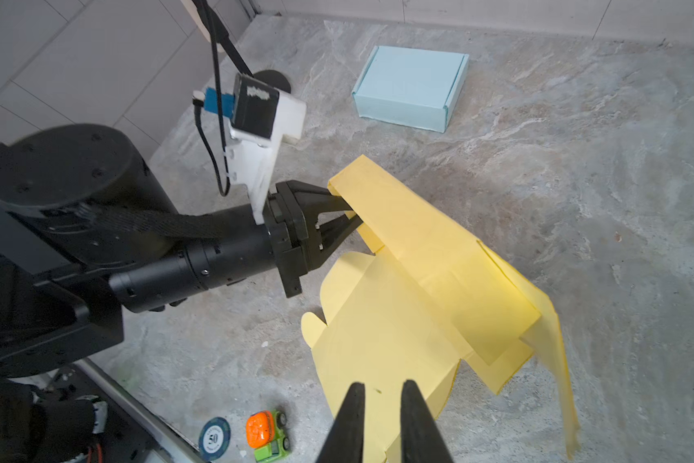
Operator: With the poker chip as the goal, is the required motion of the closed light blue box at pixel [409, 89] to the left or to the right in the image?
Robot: left
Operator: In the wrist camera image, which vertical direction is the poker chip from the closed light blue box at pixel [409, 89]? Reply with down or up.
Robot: down
